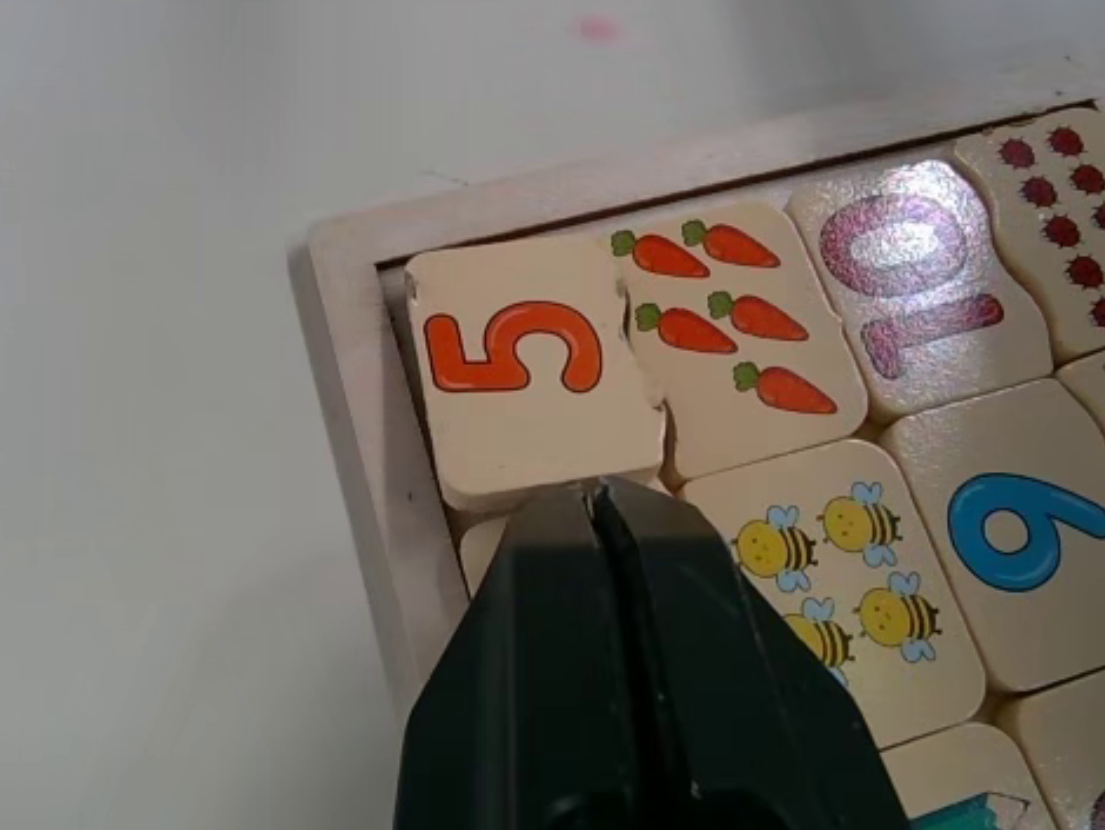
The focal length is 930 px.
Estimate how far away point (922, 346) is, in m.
0.122
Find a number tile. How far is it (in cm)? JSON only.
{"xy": [1066, 593], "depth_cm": 11.1}
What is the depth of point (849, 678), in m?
0.106
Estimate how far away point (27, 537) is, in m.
0.112
